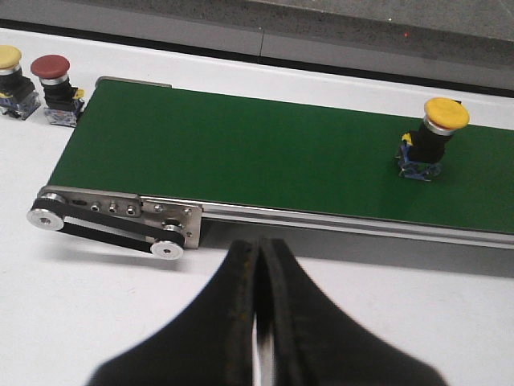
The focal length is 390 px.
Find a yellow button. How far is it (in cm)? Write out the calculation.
Position in the image: (446, 112)
Endpoints: (426, 113), (468, 113)
Apparent span = 468 - 426 = 42 px
True span ≈ 3.7 cm
Distance from the camera = focal length × true span / apparent span = 390 × 3.7 / 42 = 34.4 cm
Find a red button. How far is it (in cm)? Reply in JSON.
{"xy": [50, 66], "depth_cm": 41.5}
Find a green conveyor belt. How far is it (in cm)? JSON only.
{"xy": [145, 140], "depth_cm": 37.1}
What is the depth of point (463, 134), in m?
0.438
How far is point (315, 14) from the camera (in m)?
0.539
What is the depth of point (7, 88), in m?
0.434
